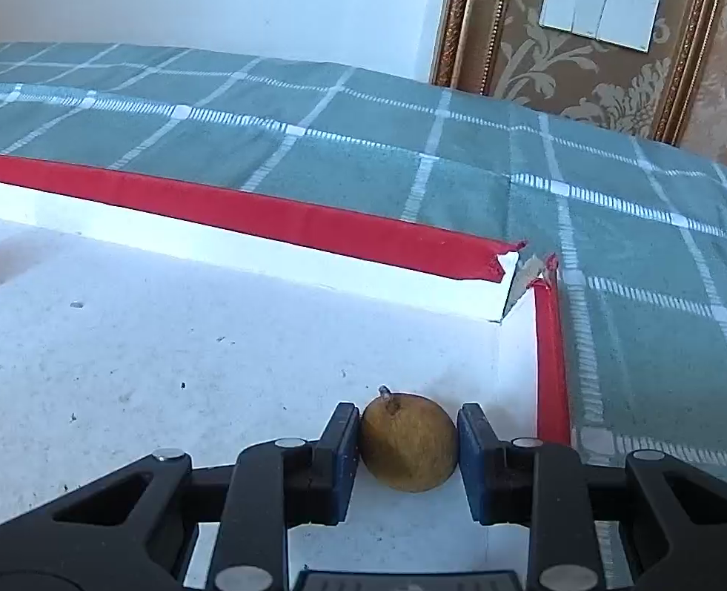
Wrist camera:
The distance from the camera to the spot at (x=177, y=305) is 8.3 inches.
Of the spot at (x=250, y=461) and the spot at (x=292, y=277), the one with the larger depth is the spot at (x=292, y=277).
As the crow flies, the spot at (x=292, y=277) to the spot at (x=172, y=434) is 3.4 inches.
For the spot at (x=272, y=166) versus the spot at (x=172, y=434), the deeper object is the spot at (x=272, y=166).
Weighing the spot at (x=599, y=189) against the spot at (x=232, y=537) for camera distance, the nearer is the spot at (x=232, y=537).
